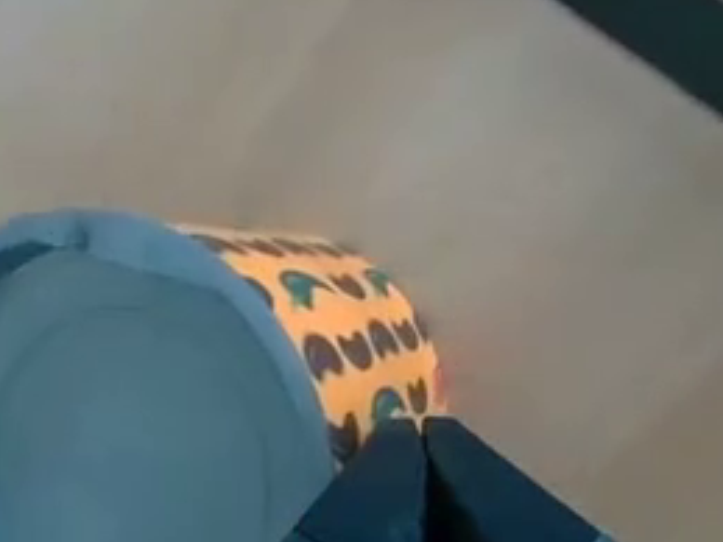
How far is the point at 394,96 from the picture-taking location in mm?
149

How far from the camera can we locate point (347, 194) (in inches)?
5.98

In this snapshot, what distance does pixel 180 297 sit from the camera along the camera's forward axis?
11.7 cm

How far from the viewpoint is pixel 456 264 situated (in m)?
0.146

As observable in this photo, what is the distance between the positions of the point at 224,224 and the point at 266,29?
0.034 metres

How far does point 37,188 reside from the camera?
172 mm

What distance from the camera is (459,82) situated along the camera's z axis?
14.5 centimetres

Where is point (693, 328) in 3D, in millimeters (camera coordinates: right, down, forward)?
(49, 9, 135)

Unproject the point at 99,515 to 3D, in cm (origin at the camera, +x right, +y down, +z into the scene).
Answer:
(-3.7, 3.4, 12.4)

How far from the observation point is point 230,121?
0.159 meters

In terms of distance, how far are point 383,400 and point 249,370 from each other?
0.019 meters

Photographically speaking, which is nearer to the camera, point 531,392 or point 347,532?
point 347,532

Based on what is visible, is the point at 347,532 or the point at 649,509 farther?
the point at 649,509

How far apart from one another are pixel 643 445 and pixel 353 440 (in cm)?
5.2

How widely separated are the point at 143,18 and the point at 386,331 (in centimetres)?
7.6

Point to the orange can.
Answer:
(269, 319)

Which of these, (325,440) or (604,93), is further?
(604,93)

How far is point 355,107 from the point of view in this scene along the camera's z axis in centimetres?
15.1
